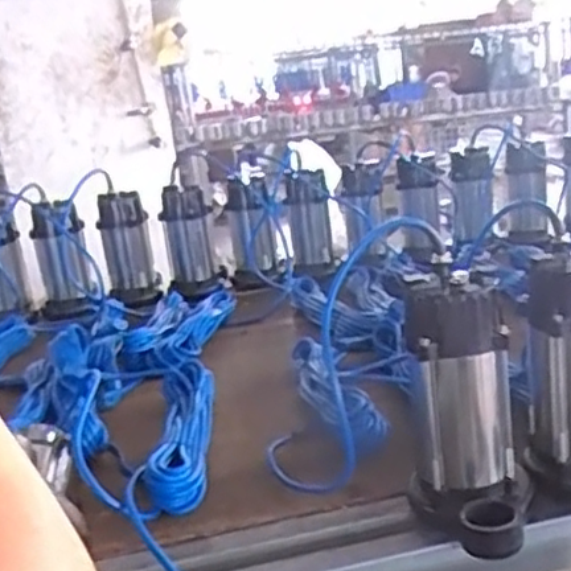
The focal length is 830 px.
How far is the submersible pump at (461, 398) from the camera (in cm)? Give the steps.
Edges: (466, 271), (472, 555)
Actual span: about 26.1 cm
Span in pixels = sqrt((472 - 466)^2 + (555 - 271)^2) = 284 px
Depth = focal length * actual span / span in pixels = 830 * 26.1 / 284 = 76.3 cm
